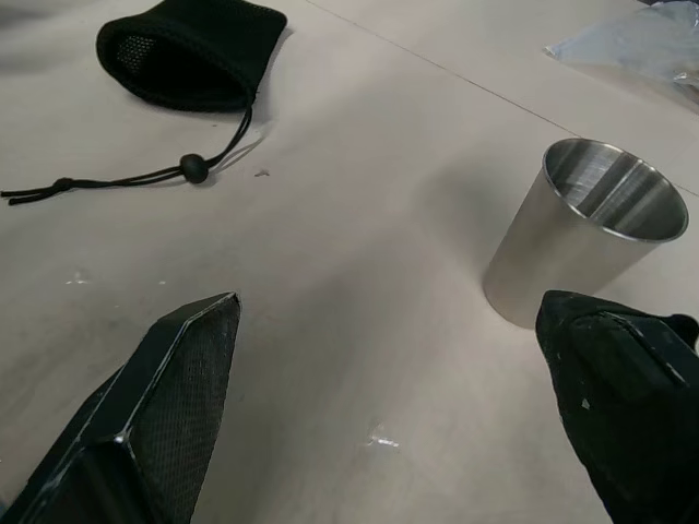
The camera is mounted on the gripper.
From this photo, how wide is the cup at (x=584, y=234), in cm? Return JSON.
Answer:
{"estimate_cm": 5.6}
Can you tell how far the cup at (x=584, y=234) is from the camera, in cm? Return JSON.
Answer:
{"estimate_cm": 16.7}
